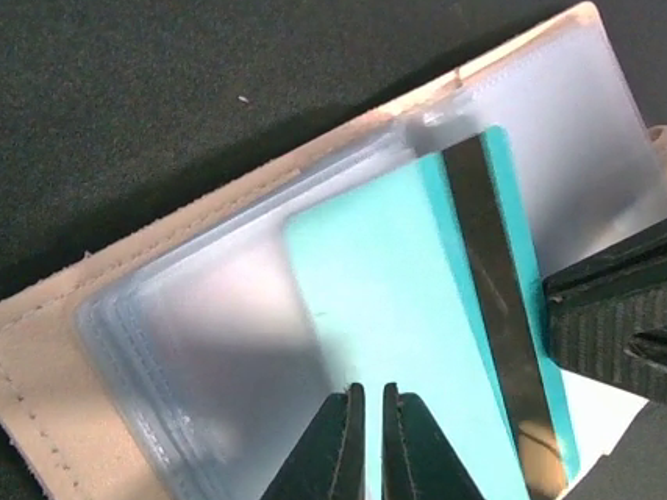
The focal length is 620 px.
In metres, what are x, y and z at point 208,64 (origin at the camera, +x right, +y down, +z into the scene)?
(-0.022, -0.032, 0.106)

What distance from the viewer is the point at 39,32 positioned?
92mm

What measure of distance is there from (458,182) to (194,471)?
7.1 cm

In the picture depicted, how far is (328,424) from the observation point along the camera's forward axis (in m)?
0.081

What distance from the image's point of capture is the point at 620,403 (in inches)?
6.14

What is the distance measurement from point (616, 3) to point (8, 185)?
0.161 m

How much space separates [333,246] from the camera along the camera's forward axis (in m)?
0.111

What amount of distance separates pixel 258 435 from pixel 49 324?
3.8 cm

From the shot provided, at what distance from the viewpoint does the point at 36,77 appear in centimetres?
9.2

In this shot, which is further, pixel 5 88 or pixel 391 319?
pixel 391 319

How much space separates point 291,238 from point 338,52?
40 millimetres

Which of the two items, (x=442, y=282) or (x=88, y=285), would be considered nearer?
(x=88, y=285)

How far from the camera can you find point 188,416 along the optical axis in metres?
0.100

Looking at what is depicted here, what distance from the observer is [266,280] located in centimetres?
10.6

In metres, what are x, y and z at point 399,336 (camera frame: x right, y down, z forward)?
(0.013, 0.016, 0.117)

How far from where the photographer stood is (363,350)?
0.375 ft

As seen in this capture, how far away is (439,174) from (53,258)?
70 millimetres

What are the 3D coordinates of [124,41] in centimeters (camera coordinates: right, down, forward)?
(-3.4, -3.4, 9.9)

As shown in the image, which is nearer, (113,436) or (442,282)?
(113,436)

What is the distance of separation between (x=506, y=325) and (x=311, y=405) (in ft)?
0.148

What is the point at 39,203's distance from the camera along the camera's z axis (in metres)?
0.093
